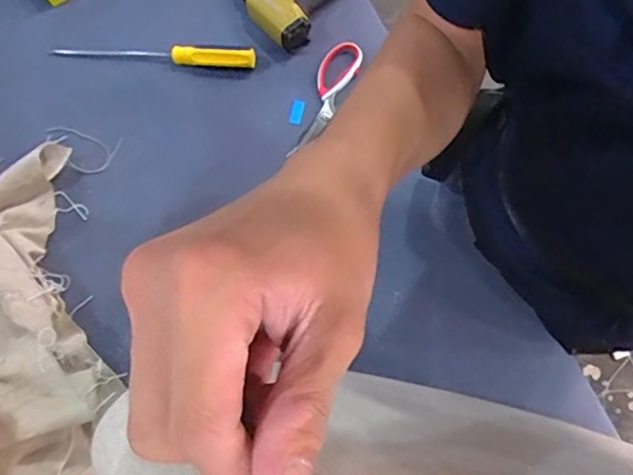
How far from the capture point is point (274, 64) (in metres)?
0.78

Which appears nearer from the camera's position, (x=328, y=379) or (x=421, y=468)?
(x=328, y=379)

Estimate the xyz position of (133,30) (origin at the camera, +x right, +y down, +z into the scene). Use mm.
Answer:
(-266, -304, 821)

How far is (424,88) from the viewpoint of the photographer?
1.073 ft

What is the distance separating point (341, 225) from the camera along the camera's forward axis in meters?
0.19

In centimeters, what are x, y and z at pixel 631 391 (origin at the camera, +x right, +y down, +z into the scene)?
(80.3, 39.4, 133.7)

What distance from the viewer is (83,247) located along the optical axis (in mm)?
729

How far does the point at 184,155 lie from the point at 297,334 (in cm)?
62.4

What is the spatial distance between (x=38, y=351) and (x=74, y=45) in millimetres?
467

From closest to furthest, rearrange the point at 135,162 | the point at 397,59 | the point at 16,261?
the point at 397,59 → the point at 16,261 → the point at 135,162

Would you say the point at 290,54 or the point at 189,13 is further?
the point at 189,13

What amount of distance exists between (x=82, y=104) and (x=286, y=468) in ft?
2.53

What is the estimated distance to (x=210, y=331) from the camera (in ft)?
0.49

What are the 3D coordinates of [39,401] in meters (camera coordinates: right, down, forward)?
(-0.258, 0.154, 0.532)

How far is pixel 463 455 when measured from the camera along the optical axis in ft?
0.93

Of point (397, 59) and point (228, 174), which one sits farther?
point (228, 174)

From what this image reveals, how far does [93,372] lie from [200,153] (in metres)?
0.30

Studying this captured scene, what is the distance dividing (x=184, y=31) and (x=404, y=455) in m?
0.78

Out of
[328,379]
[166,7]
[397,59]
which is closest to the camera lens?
[328,379]

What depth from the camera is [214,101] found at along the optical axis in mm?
763

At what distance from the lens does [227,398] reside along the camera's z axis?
152 mm

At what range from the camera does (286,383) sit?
166mm

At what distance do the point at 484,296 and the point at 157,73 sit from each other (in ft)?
1.79
